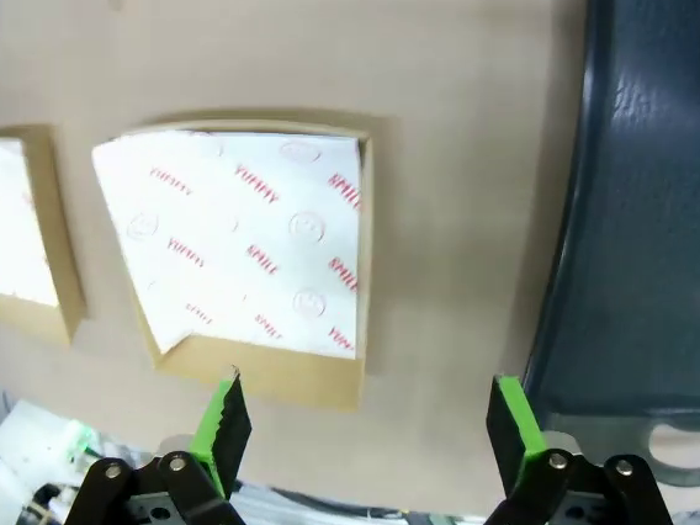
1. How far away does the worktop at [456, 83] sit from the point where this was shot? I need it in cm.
17.4
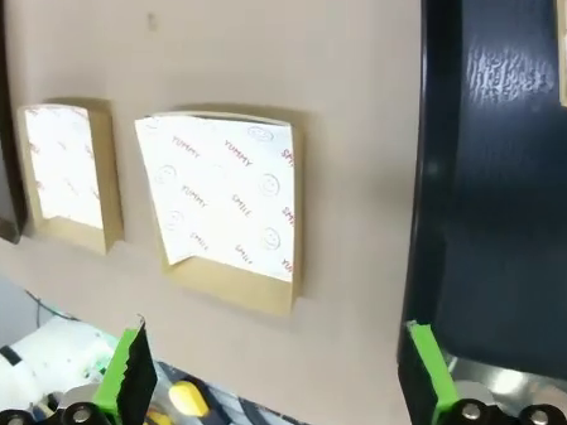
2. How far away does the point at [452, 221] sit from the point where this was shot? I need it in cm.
27.0
